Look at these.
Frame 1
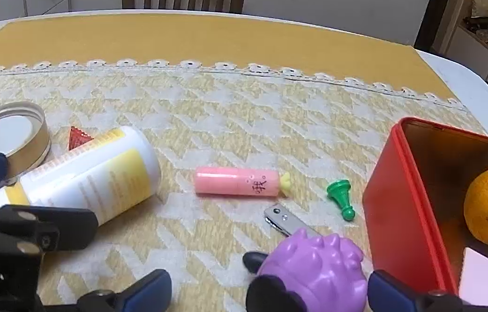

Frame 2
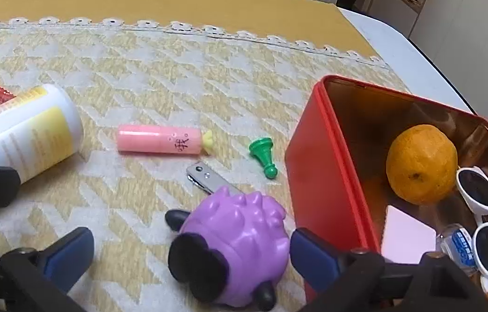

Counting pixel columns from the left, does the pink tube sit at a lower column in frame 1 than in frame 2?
no
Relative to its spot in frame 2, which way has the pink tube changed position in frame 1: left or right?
right
